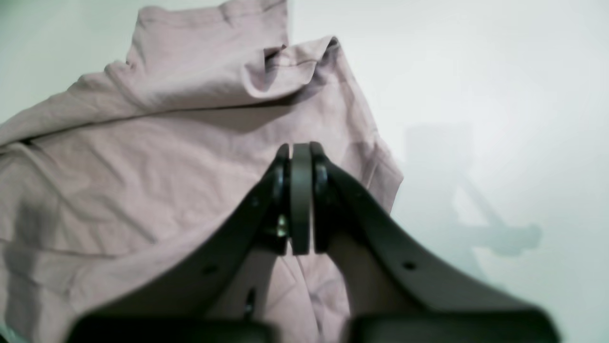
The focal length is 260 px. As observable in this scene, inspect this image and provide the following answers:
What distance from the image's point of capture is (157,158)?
0.256 meters

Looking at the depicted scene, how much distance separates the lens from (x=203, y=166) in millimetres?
248

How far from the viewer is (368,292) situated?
0.223 ft

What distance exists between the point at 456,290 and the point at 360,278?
2.7cm

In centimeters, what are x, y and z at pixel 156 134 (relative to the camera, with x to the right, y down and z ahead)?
(-14.9, -3.8, 26.0)

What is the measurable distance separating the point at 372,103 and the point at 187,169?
0.185 metres

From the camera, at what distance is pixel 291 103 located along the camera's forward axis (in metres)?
0.244

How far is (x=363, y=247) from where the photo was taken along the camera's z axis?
0.067 meters

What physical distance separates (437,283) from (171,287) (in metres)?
0.053

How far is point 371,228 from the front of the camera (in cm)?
6.8

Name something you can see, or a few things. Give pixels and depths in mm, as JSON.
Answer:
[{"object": "pink fabric", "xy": [143, 166], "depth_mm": 257}]

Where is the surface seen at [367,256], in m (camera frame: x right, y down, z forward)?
(0.016, 0.021, 0.066)

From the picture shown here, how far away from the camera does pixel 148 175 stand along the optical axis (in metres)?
0.256

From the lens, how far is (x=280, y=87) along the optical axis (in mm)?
233

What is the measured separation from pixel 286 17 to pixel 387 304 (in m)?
0.281
